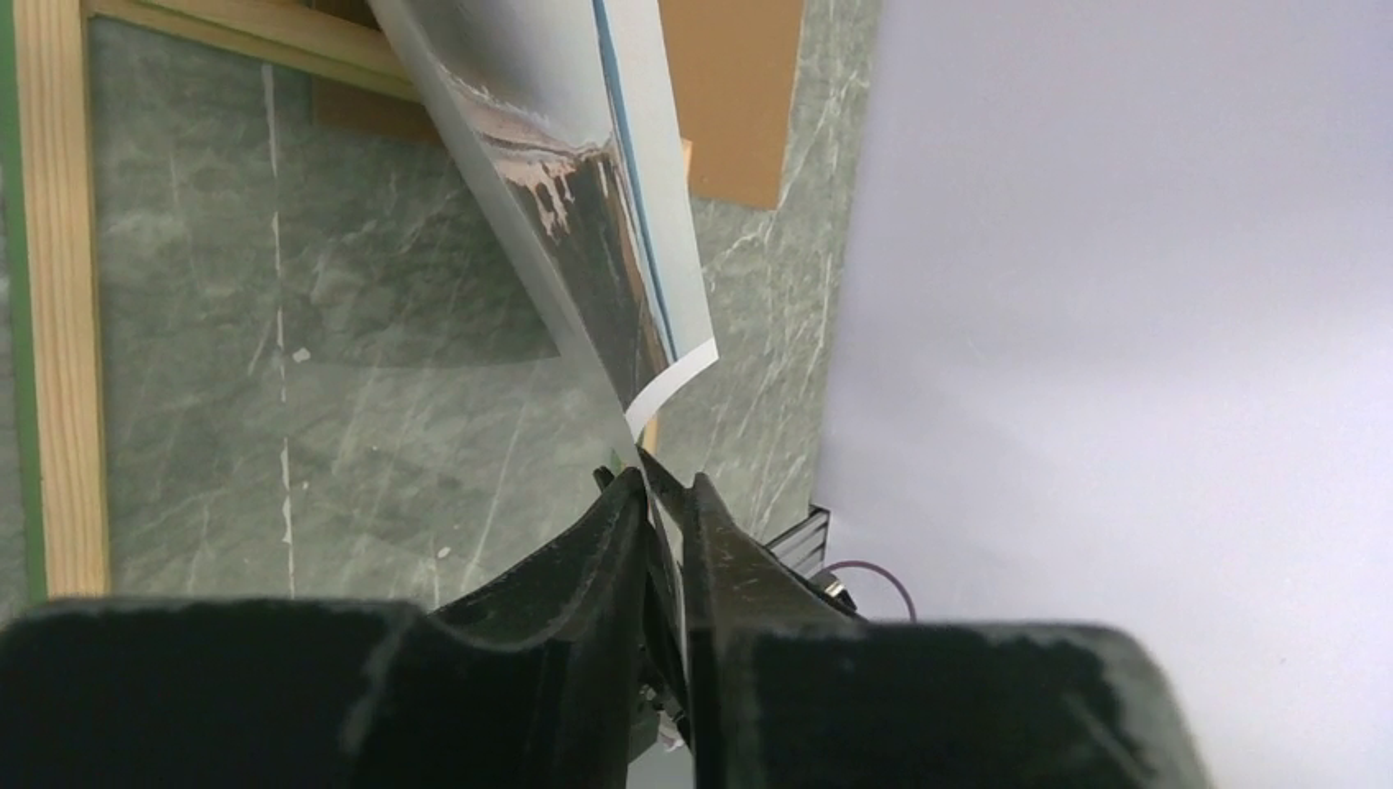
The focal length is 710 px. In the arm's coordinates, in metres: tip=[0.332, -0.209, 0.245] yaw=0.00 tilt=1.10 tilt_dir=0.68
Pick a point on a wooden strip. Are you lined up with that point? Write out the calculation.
Wooden strip: at (74, 505)
Going straight down, the gripper lands at: (179, 346)
Offset right in the image ≈ -0.046 m
Offset up in the image ≈ -0.043 m
Image right, in the arm's axes = (cos(yaw), sin(yaw)) = (cos(0.00), sin(0.00)) = (1.000, 0.000)
Image up, in the arm's axes = (-sin(yaw), cos(yaw)) = (0.000, 1.000)
Move = offset right × image right + offset up × image up = -0.046 × (1.000, 0.000) + (-0.043) × (0.000, 1.000) = (-0.046, -0.043) m
New position = tip + move = (0.332, -0.209) + (-0.046, -0.043) = (0.286, -0.252) m
Distance to move = √((-0.046)² + (-0.043)²) = 0.063 m
Lined up (within 0.02 m)? 0.063 ≥ 0.02, so no
